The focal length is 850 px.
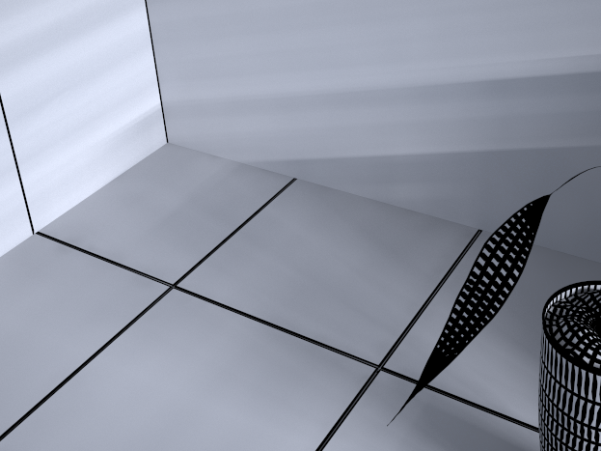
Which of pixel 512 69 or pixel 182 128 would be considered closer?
pixel 512 69

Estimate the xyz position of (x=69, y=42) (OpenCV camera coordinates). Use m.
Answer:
(-0.67, -0.52, 2.40)

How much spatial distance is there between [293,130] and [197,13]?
464 mm

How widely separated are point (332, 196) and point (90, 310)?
785 millimetres

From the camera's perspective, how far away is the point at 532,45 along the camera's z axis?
2.00 meters

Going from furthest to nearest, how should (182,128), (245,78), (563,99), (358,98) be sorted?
(182,128)
(245,78)
(358,98)
(563,99)

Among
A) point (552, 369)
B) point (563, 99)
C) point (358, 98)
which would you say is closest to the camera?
point (552, 369)

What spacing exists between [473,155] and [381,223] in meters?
0.33

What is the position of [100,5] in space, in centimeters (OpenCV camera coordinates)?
(-60, -65, 246)

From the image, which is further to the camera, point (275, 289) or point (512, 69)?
point (275, 289)

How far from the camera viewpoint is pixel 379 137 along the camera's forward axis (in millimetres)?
2395

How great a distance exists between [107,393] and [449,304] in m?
0.83

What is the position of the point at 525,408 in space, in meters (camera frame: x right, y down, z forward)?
(0.46, 0.37, 1.85)

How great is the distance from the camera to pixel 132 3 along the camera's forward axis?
2.57m

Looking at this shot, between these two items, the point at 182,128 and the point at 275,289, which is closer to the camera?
the point at 275,289

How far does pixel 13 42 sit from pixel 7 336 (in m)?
0.77

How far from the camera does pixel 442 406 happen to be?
6.14 feet

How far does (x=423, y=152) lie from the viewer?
92.1 inches

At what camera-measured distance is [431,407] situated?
1.87 m

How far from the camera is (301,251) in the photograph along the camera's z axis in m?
2.35

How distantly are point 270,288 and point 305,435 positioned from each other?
485 mm

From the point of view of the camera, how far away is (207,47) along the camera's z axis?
257 centimetres

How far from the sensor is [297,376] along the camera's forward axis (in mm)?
1966
